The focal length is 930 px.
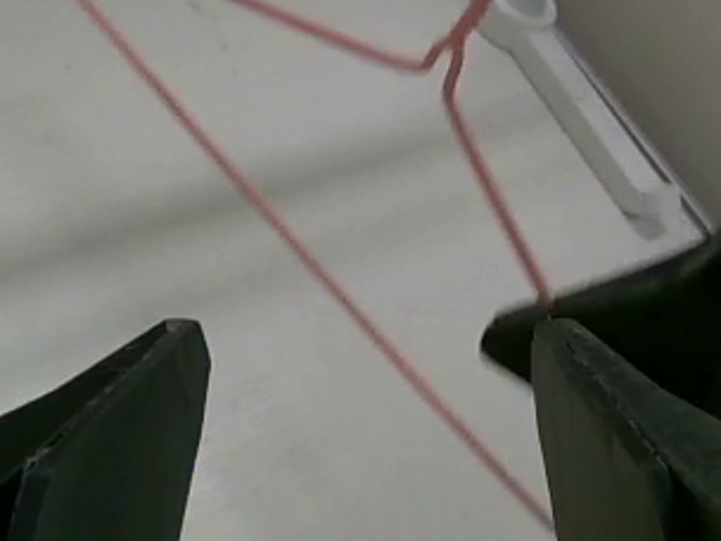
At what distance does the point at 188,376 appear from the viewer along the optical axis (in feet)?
0.46

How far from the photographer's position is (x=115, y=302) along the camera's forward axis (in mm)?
424

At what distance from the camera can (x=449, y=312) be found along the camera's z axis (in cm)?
50.1

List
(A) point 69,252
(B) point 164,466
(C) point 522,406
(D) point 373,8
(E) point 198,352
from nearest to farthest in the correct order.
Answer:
(B) point 164,466, (E) point 198,352, (A) point 69,252, (C) point 522,406, (D) point 373,8

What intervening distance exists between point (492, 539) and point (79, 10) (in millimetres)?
351

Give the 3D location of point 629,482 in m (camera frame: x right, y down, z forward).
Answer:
(0.025, 0.020, 0.087)

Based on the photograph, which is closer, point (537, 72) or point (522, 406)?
point (522, 406)

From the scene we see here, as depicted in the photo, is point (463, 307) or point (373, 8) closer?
point (463, 307)

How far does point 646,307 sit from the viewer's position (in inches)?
9.92

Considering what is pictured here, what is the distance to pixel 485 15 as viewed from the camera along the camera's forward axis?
0.64m

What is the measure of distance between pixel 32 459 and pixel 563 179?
1.771ft

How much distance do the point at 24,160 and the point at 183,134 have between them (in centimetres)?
8.4

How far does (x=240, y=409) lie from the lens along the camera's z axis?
42.1 centimetres

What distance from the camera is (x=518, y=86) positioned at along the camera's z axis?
63.2 centimetres

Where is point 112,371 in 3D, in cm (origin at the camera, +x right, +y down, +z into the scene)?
(-3.1, 1.3, 11.9)

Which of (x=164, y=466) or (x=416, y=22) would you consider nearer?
(x=164, y=466)

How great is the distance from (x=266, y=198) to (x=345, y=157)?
6.2cm

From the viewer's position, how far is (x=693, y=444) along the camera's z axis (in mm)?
90

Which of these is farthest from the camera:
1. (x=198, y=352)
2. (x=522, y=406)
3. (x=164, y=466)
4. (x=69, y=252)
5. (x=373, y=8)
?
(x=373, y=8)

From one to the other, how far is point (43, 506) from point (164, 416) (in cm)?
4.1

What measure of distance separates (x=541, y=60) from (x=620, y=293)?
40.0 centimetres

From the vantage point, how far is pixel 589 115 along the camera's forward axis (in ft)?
2.03

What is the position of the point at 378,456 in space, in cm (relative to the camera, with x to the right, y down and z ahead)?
(0.9, 8.6, 43.7)
